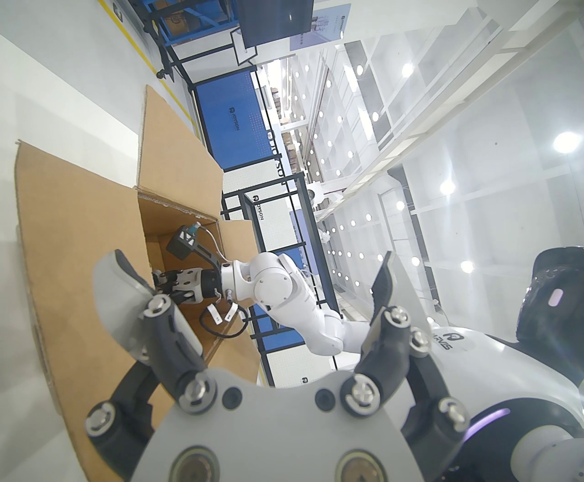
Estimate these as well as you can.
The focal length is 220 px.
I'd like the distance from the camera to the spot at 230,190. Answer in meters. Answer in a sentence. The range from the camera to the spot at 230,190 is 3.46 m.
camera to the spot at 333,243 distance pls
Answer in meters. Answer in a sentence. The depth at the spot at 333,243 is 6.62 m.
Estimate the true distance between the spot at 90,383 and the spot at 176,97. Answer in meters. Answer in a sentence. The spot at 90,383 and the spot at 176,97 sit about 3.51 m from each other.
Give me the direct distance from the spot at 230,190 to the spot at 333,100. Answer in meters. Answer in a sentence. Taking depth into account, the spot at 230,190 and the spot at 333,100 are 3.99 m apart.
